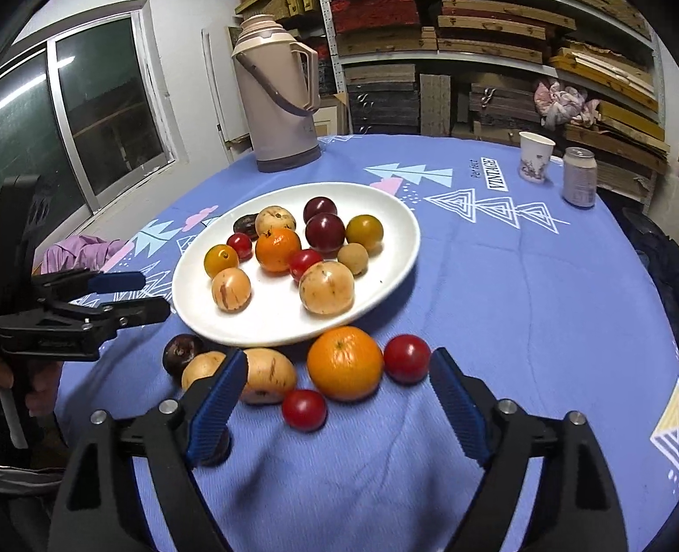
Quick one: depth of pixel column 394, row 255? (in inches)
The camera is 9.8 inches from pixel column 394, row 255.

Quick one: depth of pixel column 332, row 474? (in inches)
The camera is 5.0 inches from pixel column 332, row 474.

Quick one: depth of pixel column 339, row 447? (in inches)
The camera is 5.5 inches from pixel column 339, row 447.

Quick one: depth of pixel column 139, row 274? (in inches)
The camera is 8.0 inches from pixel column 139, row 274.

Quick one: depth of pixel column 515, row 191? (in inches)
The camera is 13.9 inches from pixel column 515, row 191.

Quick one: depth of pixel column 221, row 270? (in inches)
The camera is 9.7 inches from pixel column 221, row 270.

